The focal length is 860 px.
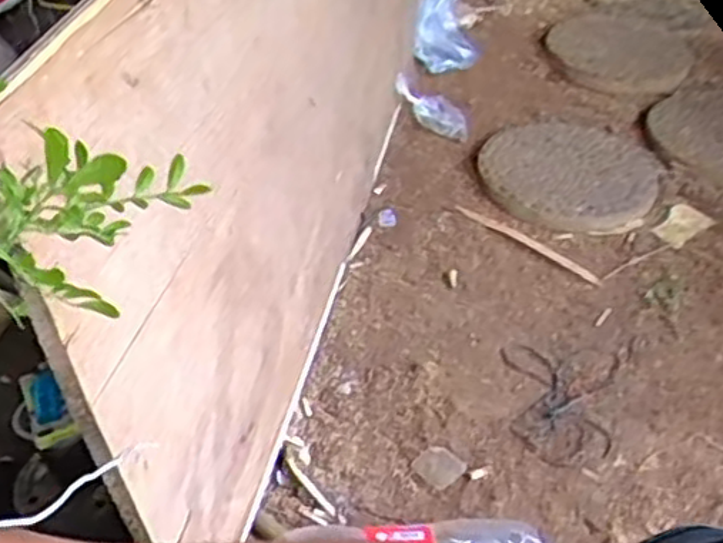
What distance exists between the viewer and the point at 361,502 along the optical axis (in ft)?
3.387

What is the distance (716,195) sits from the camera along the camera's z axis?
1.365 meters

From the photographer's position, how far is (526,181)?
1.384 meters

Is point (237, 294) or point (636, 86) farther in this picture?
point (636, 86)

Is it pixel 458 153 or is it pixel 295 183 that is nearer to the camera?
pixel 295 183

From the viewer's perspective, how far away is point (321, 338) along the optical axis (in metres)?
1.182

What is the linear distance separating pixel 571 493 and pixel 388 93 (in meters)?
0.766

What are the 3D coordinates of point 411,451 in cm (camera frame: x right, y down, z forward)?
(6.2, 22.4, 107.8)

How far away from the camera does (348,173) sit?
1.271 metres

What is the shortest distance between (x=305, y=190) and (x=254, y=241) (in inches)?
7.17

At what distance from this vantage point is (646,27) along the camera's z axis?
170.5cm

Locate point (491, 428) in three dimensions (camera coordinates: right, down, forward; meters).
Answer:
(0.163, 0.197, 1.085)

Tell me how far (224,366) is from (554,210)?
683 mm

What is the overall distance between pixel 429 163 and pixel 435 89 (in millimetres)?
210

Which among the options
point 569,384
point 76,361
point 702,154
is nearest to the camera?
point 76,361

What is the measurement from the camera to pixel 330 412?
1111 mm

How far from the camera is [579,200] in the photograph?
1346mm

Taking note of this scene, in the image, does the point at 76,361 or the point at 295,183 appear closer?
the point at 76,361

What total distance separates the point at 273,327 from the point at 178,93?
1.168 ft

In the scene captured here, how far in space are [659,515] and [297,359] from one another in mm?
463

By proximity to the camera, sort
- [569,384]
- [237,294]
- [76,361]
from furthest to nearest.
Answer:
[569,384] → [237,294] → [76,361]

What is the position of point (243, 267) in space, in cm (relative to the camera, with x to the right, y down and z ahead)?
(-12.2, -0.4, 88.5)

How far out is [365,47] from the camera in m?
1.304
